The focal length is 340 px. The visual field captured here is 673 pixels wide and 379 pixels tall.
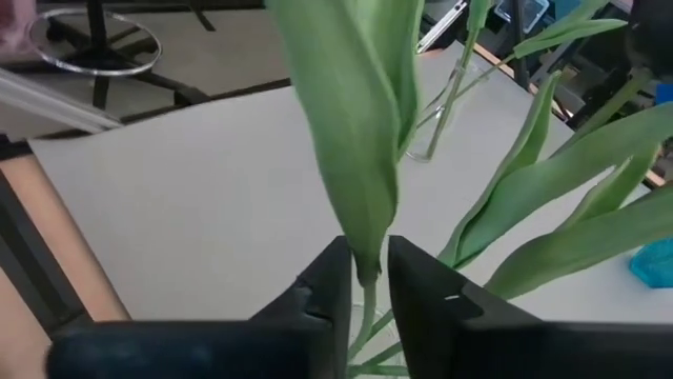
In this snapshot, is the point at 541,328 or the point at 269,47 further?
the point at 269,47

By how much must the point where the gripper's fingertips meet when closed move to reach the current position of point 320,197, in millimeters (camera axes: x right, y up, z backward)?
(-31, 12, -280)

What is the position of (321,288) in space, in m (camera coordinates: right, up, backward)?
(-0.003, -0.020, -0.069)

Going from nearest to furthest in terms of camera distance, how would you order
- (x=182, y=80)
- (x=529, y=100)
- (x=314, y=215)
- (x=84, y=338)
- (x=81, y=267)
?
(x=84, y=338) → (x=81, y=267) → (x=314, y=215) → (x=529, y=100) → (x=182, y=80)

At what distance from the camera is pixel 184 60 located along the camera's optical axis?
1.77 meters

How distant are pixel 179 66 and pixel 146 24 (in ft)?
1.28

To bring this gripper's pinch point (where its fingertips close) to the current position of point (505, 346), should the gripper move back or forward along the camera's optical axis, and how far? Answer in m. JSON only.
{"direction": "back", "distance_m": 0.064}

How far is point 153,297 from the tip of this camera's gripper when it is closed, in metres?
0.23

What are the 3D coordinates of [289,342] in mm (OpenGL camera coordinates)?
(-5, -15, -35)

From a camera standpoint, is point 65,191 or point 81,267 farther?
point 65,191

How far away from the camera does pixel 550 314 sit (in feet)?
1.33

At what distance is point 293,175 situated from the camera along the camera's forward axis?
1.299ft

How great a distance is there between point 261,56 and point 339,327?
219.1cm

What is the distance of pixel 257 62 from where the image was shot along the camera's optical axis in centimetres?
197.2

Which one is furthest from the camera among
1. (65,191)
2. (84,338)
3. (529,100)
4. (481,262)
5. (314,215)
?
(529,100)

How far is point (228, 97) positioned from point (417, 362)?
43.5cm

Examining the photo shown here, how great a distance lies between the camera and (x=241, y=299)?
286 millimetres

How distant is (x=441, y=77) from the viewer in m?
0.70

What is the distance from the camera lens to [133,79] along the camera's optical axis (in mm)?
1483

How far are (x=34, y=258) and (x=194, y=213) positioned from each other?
11.7cm

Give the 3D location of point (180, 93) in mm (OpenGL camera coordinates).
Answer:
(-195, 121, -418)

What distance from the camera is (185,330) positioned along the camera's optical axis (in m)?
0.03

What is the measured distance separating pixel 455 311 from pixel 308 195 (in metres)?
0.33

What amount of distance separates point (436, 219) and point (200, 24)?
212.2cm

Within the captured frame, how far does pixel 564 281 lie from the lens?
45.2 centimetres

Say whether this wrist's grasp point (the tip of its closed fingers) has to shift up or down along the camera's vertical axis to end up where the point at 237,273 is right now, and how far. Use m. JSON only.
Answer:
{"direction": "down", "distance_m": 0.053}

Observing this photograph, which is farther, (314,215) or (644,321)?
(644,321)
